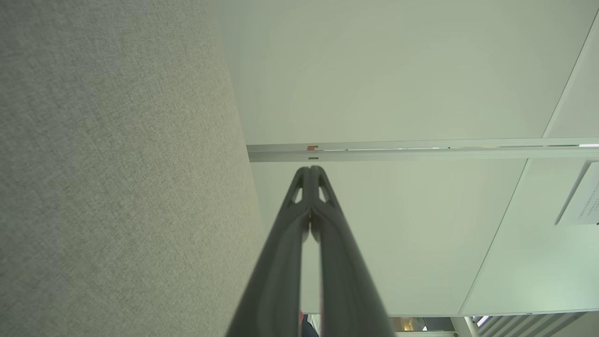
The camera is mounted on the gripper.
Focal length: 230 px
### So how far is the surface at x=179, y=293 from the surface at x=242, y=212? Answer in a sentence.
I get 19.7 cm.

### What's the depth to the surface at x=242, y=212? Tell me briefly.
Roughly 42.3 cm from the viewpoint.

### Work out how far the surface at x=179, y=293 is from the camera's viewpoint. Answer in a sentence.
That's 23.2 cm.

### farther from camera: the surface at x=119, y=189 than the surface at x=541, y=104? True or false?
False

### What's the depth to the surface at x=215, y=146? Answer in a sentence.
Its depth is about 31.2 cm.

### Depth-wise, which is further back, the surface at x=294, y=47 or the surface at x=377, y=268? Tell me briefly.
The surface at x=377, y=268, I'd say.

